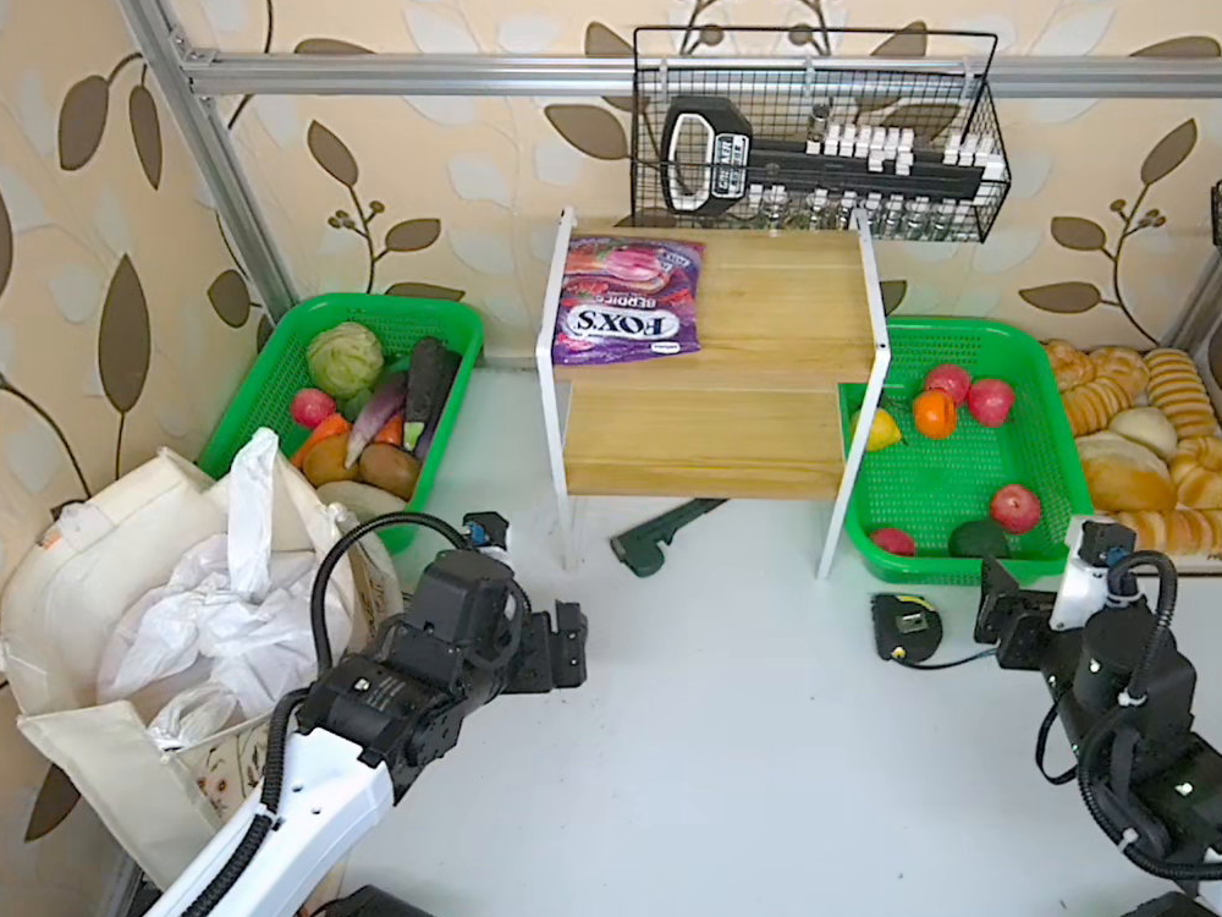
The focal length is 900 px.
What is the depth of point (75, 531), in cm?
77.1
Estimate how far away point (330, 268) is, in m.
1.139
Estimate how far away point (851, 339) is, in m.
0.794
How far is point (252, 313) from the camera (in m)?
1.131
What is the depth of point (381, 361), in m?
1.157
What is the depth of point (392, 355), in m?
1.170
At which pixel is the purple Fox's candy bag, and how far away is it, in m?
(609, 307), 0.780 m
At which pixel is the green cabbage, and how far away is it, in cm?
(343, 358), 112.5 cm
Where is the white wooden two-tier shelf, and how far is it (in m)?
(670, 363), 0.764 m
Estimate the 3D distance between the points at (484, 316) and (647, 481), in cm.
43.2
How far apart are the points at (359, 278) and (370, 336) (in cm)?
8.0
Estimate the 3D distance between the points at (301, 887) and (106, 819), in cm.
29.2
